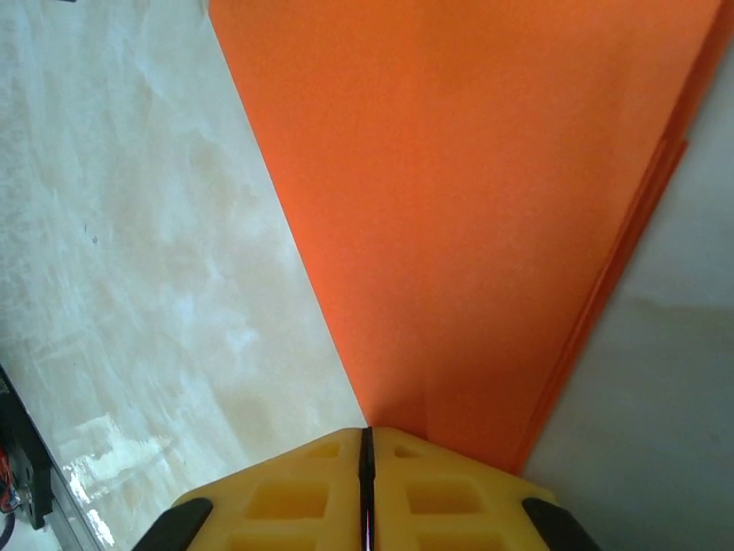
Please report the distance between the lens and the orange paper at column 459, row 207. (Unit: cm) 7.3 cm
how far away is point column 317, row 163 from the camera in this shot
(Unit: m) 0.093 m
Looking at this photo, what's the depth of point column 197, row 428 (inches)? 5.8 in
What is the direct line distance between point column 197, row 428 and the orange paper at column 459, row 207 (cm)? 11.9 cm
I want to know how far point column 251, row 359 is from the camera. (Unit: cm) 12.0 cm
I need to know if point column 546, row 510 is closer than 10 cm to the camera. yes
